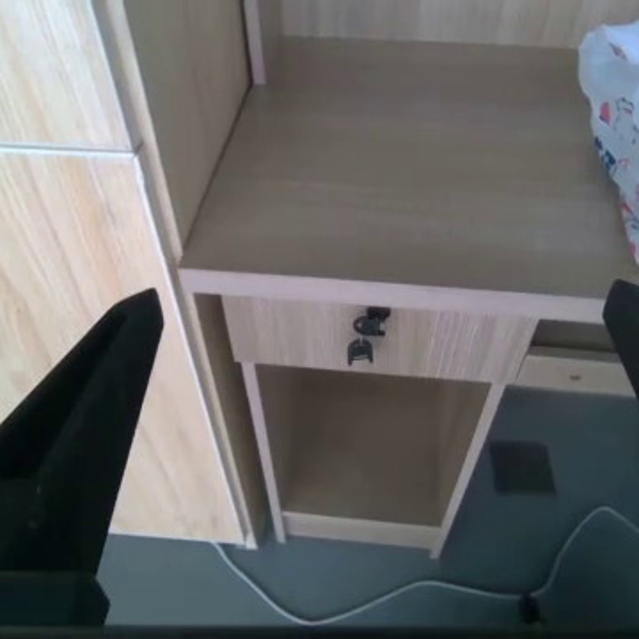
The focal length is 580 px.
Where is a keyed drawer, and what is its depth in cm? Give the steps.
Position in the image: (442, 345)
Edges: (229, 330), (525, 350)
Apparent size = sqrt((525 - 229)^2 + (350 - 330)^2) = 297 px
True size: about 29.2 cm
Depth = focal length * true size / apparent size = 580 * 29.2 / 297 = 57.0 cm
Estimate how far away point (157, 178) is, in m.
0.45
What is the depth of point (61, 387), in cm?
9.7
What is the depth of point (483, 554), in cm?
106.6
